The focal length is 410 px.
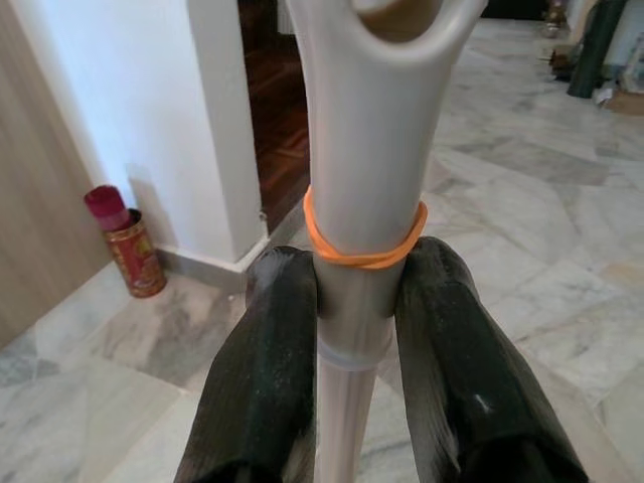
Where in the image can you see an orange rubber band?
(368,261)

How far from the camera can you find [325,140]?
6.6cm

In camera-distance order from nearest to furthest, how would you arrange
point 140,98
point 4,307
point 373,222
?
point 373,222 → point 140,98 → point 4,307

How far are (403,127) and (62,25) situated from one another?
1008 millimetres

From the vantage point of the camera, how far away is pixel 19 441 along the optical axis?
85.2 cm

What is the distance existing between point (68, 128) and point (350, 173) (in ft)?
3.83

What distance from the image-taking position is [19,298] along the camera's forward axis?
1.03 metres

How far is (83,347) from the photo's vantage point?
3.315ft

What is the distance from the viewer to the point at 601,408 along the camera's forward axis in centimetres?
86.4

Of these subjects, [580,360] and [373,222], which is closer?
[373,222]

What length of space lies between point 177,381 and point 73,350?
11.62 inches

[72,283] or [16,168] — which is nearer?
[16,168]

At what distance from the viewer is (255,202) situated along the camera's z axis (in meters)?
1.07

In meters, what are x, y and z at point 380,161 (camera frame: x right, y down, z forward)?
(0.008, -0.012, 0.065)

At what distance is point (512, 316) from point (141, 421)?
0.91 meters

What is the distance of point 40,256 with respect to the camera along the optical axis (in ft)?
3.44

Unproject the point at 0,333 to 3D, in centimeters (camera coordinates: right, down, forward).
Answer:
(-80.4, 23.5, 101.0)

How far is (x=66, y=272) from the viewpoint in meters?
1.13
